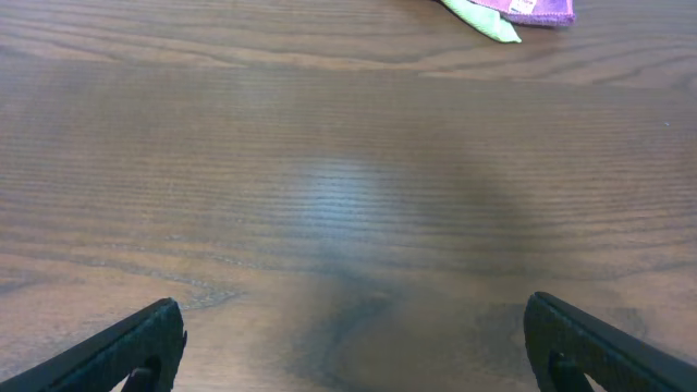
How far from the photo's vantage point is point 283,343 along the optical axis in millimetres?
177

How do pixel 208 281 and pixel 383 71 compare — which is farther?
pixel 383 71

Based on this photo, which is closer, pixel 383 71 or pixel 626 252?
pixel 626 252

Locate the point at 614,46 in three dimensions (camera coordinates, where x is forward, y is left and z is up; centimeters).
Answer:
(30.9, -23.8, 13.1)

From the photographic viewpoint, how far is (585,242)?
8.29 inches

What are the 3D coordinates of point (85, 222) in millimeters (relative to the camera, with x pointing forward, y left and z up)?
(208, 154, -17)

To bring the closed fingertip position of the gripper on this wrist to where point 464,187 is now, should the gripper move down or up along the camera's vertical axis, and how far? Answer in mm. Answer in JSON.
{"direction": "up", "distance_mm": 39}

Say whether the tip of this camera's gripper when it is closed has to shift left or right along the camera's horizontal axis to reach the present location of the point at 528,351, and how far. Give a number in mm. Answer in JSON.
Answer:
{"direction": "right", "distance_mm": 46}

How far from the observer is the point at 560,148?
0.247 meters

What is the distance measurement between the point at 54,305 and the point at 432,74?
11.37 inches

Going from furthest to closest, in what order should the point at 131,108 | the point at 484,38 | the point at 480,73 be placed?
the point at 484,38 → the point at 480,73 → the point at 131,108

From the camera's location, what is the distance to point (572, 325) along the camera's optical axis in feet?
0.239

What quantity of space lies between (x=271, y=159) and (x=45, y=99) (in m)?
0.179

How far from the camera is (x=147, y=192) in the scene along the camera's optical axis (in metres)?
0.220

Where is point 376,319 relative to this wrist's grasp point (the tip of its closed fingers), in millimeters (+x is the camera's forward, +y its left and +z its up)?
(90, -16, -31)

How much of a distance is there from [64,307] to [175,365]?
0.136 m

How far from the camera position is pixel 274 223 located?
0.693ft

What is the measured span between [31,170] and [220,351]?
176 mm

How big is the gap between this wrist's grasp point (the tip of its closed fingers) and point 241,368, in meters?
0.104

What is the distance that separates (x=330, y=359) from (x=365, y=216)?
8.2 centimetres

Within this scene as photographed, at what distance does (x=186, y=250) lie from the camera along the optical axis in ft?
0.660

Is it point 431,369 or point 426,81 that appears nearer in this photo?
point 431,369

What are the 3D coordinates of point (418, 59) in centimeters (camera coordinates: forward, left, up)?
(29.2, -6.1, 11.2)

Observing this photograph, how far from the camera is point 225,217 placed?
0.698 feet

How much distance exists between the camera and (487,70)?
287mm

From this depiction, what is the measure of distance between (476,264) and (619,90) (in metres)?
0.204

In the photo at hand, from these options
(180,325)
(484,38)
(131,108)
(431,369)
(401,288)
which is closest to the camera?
(180,325)
